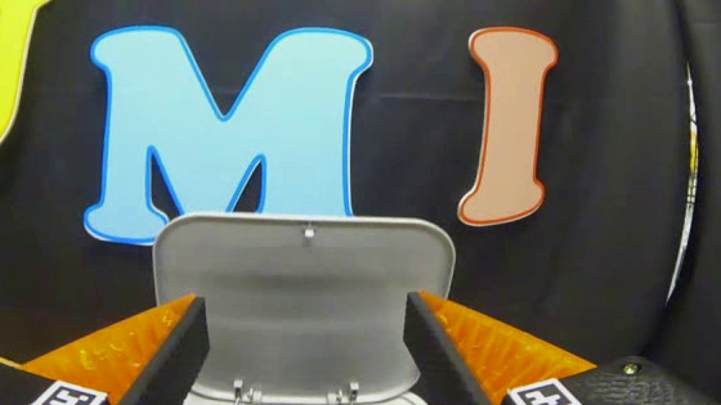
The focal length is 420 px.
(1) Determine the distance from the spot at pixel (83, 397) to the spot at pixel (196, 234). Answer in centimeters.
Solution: about 17.0 centimetres
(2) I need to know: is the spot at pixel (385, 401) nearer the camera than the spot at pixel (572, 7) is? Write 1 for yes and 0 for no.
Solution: 1
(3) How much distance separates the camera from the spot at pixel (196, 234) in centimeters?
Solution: about 23.0 centimetres
